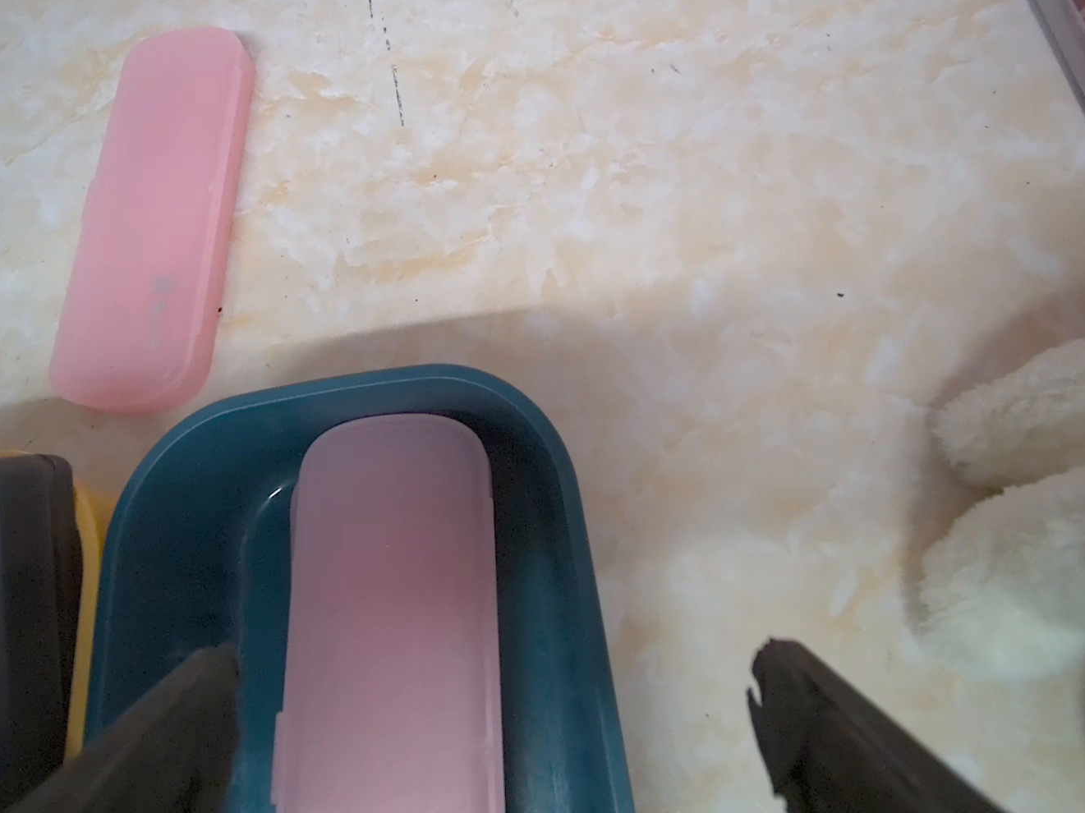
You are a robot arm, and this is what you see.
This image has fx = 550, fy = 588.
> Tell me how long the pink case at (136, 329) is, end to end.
22.8 cm.
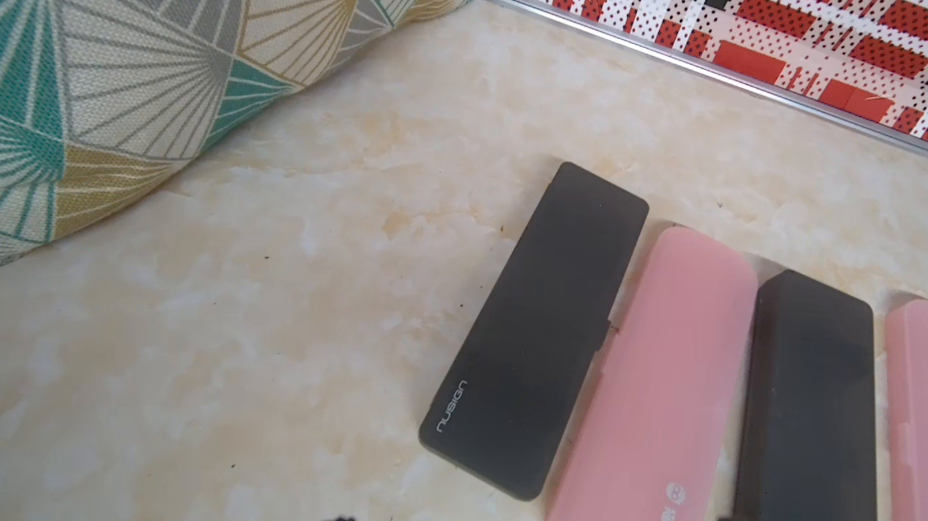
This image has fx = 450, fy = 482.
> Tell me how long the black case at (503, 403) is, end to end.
19.0 cm.
